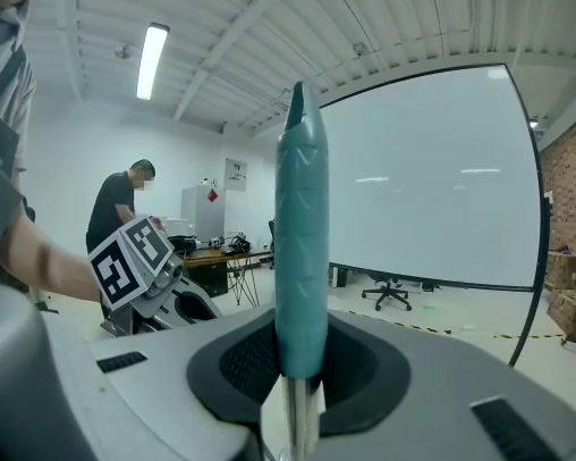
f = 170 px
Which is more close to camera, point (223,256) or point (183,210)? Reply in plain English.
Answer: Point (223,256) is in front.
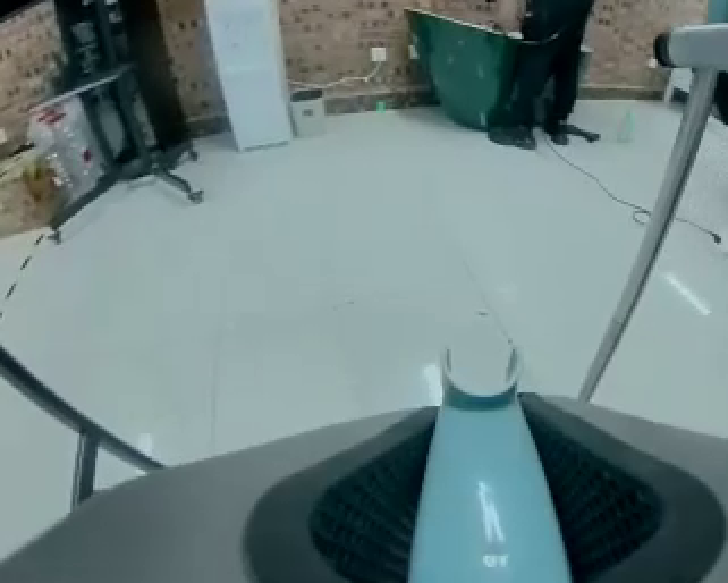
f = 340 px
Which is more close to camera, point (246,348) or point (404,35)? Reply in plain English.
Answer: Point (246,348) is in front.
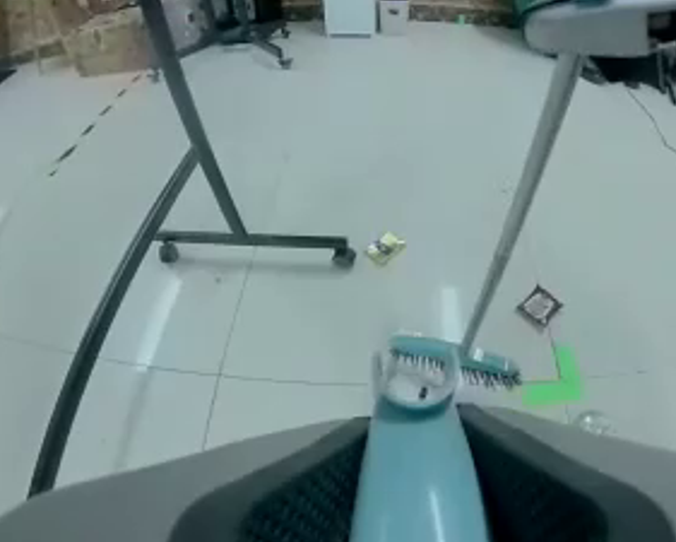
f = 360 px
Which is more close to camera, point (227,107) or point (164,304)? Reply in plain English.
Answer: Point (164,304) is in front.
